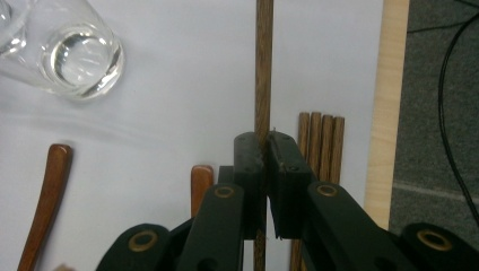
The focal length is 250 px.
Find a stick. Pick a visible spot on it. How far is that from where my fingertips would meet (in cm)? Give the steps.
Where the fingertips would meet: pixel (258, 150), depth ≈ 11.2 cm
Stick: pixel (59, 159), depth ≈ 17.9 cm
Ahead = object depth − fingertip depth = 17.9 − 11.2 = 6.7 cm
Right of the fingertips ≈ -14.1 cm
Down from the fingertips ≈ 1.1 cm
Total distance = √(ahead² + right² + down²) = √(6.7² + (-14.1)² + 1.1²) = 15.6 cm
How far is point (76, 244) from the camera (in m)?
0.17
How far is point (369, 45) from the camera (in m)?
0.19
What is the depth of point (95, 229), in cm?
17.6
